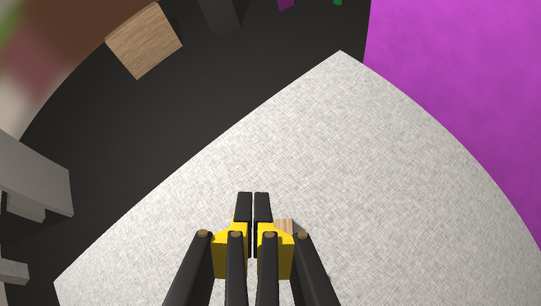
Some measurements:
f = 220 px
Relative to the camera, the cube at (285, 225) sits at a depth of 12in.
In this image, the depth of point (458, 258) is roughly 10in.
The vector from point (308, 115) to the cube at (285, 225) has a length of 8in.
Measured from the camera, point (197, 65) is 73in away.
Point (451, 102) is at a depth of 17in.
